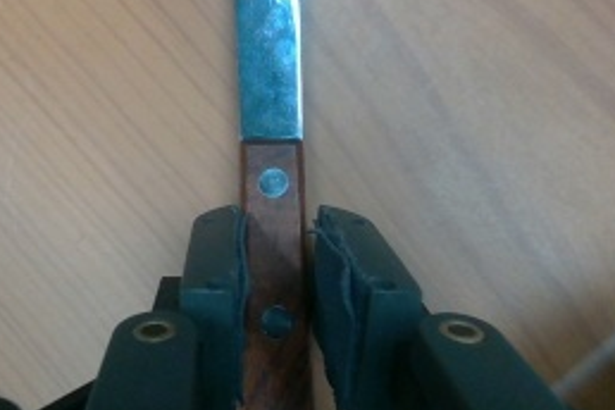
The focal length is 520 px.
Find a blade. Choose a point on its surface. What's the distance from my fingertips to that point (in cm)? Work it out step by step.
Where the fingertips would meet: at (278, 268), depth: about 11.2 cm
Blade: at (268, 5), depth: about 9.6 cm
Forward = object depth - fingertip depth = 9.6 - 11.2 = -1.6 cm
Right of the fingertips: about -0.3 cm
Down from the fingertips: about -4.9 cm
Total distance = sqrt(forward^2 + right^2 + down^2) = sqrt((-1.6)^2 + (-0.3)^2 + (-4.9)^2) = 5.2 cm
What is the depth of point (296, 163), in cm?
9.5
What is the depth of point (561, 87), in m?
0.112
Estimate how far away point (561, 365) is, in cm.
10.6
